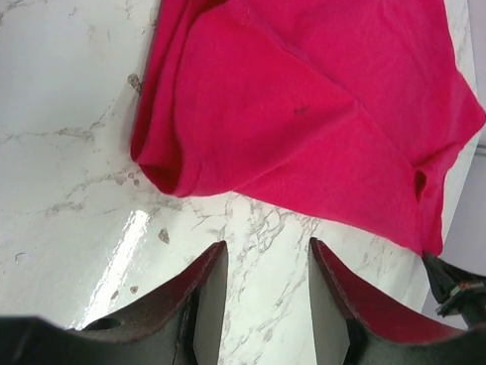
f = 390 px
### Left or right of the gripper: the cloth at (x=305, y=89)?
[1] left
[2] right
[2]

### Quick one: depth of the cloth at (x=305, y=89)?
[1] 0.293m
[2] 0.615m
[1]

